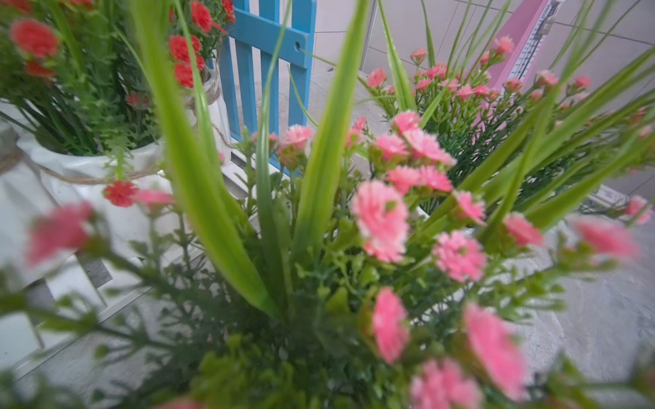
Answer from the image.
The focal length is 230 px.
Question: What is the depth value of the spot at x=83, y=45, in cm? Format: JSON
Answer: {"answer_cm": 10}

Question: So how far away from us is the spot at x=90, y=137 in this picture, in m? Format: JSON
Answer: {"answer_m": 0.13}

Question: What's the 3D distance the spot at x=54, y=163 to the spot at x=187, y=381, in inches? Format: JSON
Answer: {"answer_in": 5}

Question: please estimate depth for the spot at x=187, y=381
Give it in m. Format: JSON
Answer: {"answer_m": 0.07}

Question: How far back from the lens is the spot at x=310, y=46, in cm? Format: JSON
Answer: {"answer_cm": 20}

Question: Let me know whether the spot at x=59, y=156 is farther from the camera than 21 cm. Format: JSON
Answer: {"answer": false}

